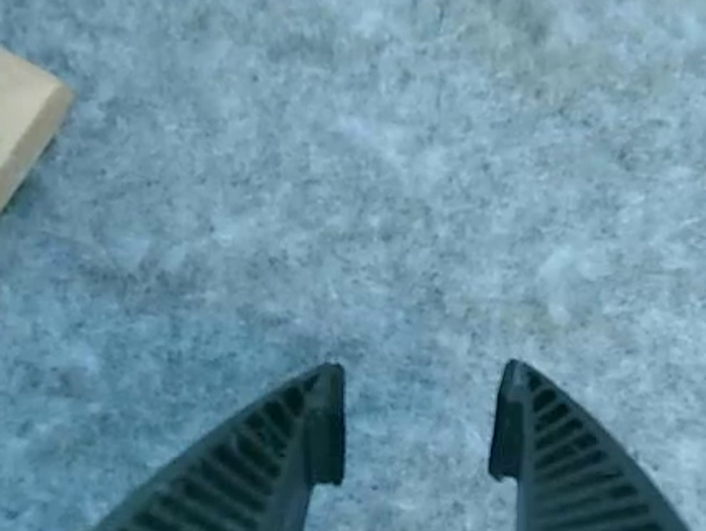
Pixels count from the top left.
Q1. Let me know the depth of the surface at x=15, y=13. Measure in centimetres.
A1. 16.3 cm.

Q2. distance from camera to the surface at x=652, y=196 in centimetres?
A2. 14.8 cm.

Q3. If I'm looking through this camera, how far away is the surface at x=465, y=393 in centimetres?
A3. 14.2 cm.

